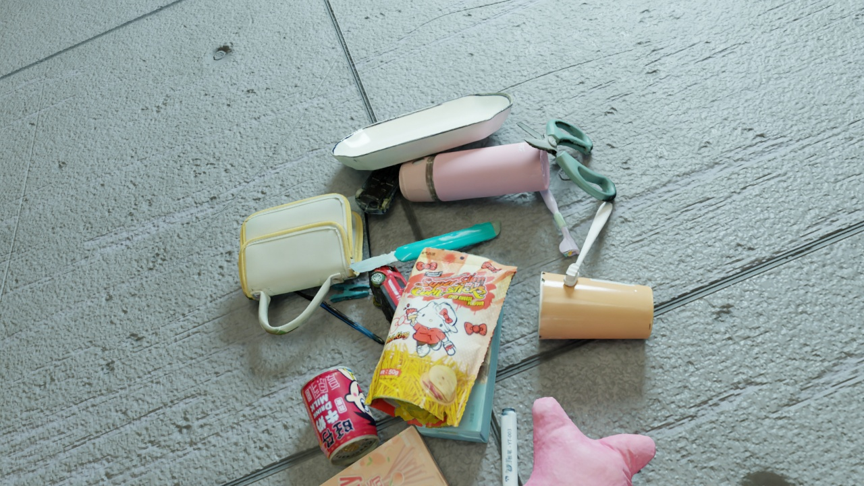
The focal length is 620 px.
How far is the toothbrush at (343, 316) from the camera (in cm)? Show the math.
Opposite edges: (299, 291), (384, 342)
Physical size across the line of sight ≈ 13.1 cm
Size in the image = √((384 − 299)² + (342 − 291)²) = 99 px
Depth = focal length × physical size ÷ size in the image = 620 × 13.1 ÷ 99 = 82.0 cm
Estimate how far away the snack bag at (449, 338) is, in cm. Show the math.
Opposite edges: (468, 253), (409, 423)
Physical size across the line of sight ≈ 20.0 cm
Size in the image = √((468 − 409)² + (423 − 253)²) = 180 px
Depth = focal length × physical size ÷ size in the image = 620 × 20.0 ÷ 180 = 68.9 cm
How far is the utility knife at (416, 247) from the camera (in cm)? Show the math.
Opposite edges: (352, 269), (500, 227)
Physical size across the line of sight ≈ 20.0 cm
Size in the image = √((500 − 352)² + (269 − 227)²) = 154 px
Depth = focal length × physical size ÷ size in the image = 620 × 20.0 ÷ 154 = 80.5 cm
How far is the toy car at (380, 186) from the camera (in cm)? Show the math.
Opposite edges: (397, 165), (371, 214)
Physical size across the line of sight ≈ 7.9 cm
Size in the image = √((397 − 371)² + (214 − 165)²) = 55 px
Depth = focal length × physical size ÷ size in the image = 620 × 7.9 ÷ 55 = 89.1 cm
